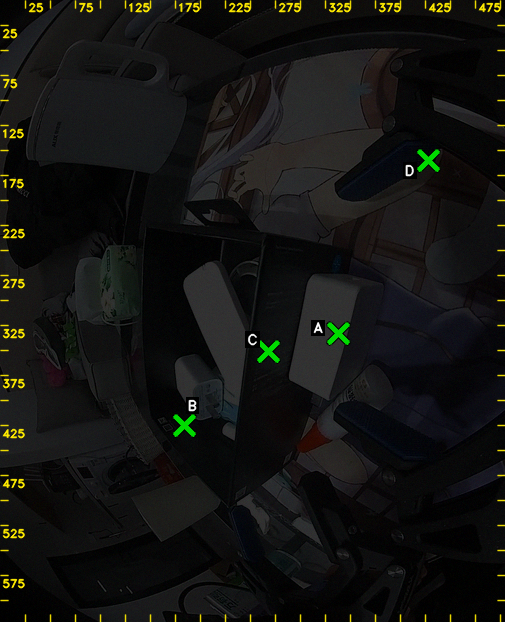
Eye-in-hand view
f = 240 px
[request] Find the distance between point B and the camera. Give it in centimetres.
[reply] 20.1
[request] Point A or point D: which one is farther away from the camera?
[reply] point A
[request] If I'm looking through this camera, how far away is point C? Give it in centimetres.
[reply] 9.8
